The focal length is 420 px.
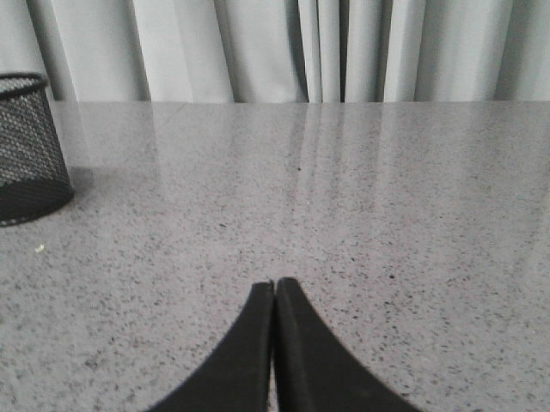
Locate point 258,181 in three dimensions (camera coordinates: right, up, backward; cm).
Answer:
(-1.8, 1.4, -38.1)

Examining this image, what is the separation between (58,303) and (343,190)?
226 millimetres

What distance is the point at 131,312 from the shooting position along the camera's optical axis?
232 mm

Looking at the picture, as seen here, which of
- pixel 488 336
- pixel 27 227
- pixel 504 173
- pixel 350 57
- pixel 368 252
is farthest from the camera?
pixel 350 57

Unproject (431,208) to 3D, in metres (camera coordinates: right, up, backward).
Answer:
(0.119, -0.009, -0.328)

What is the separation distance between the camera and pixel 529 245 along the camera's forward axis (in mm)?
280

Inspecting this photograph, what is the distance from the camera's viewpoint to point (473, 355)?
20.1 centimetres

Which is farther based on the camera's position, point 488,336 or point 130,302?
point 130,302

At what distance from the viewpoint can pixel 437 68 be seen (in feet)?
2.006

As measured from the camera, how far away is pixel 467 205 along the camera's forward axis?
33.1 cm

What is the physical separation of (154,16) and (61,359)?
0.509m

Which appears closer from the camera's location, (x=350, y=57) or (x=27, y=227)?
(x=27, y=227)

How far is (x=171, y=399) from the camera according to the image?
0.063m

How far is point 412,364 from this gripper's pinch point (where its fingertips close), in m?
0.111

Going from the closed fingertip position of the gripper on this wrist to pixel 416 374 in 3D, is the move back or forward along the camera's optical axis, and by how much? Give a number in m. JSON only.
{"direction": "forward", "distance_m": 0.074}

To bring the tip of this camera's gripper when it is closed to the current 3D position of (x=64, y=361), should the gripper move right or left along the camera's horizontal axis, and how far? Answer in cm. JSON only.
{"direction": "left", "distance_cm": 10.3}

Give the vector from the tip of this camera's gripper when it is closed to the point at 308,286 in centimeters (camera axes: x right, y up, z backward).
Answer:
(1.7, -2.1, -13.1)

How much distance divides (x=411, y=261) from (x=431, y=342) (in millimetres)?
67

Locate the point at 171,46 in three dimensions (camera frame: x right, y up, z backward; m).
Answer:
(-0.152, 0.214, -0.601)

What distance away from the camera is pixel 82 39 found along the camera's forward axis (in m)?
0.610

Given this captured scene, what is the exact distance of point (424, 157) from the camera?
1.388 feet

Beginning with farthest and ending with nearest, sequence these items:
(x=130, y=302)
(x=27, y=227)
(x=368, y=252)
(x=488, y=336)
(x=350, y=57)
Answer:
(x=350, y=57), (x=27, y=227), (x=368, y=252), (x=130, y=302), (x=488, y=336)

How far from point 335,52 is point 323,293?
1.477 feet

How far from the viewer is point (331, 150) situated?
1.467 feet

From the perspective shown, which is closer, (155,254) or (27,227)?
(155,254)

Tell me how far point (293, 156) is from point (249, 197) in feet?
0.330

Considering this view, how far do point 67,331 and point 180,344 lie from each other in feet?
0.204
